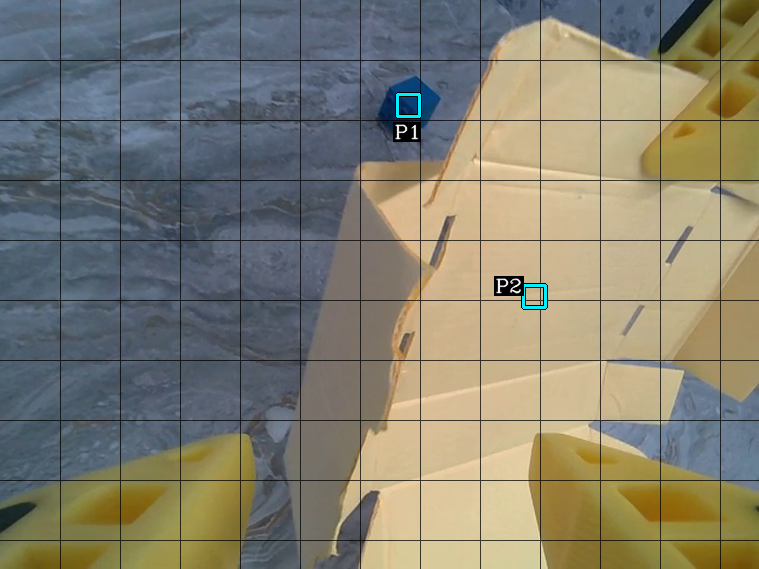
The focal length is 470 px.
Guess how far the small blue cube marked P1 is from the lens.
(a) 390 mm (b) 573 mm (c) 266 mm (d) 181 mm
a
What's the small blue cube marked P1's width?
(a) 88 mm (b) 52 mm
b
